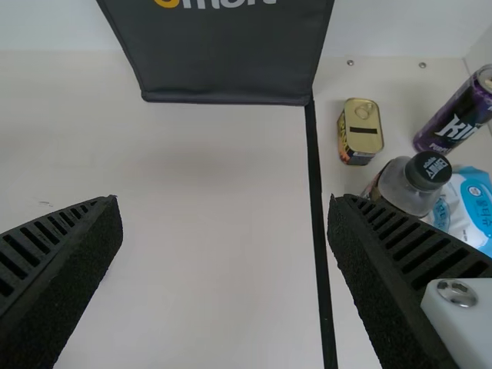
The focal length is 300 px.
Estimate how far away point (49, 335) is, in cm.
7.0
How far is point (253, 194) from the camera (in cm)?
47.0
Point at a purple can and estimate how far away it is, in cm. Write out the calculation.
Pixel: (467, 111)
Endpoints: (448, 101), (477, 130)
Span in the image = sqrt((477 - 448)^2 + (130 - 101)^2) = 41 px
True span: about 5.5 cm
Depth = focal length * true span / span in the image = 300 * 5.5 / 41 = 40.2 cm
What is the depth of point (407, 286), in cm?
6.9
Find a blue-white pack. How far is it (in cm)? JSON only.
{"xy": [462, 213], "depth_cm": 41.1}
